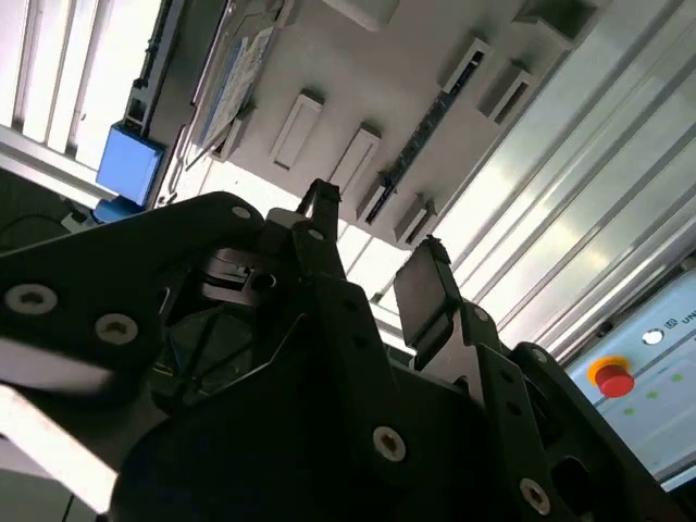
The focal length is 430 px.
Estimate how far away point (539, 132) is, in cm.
31.6
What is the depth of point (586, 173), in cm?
33.1
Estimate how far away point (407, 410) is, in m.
0.07
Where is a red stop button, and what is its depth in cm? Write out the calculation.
Location: (614, 381)
Opposite edges: (607, 366), (622, 396)
Apparent size = sqrt((622 - 607)^2 + (396 - 366)^2) = 34 px
Actual size: about 3.0 cm
Distance from the camera = focal length * actual size / apparent size = 430 * 3.0 / 34 = 37.9 cm
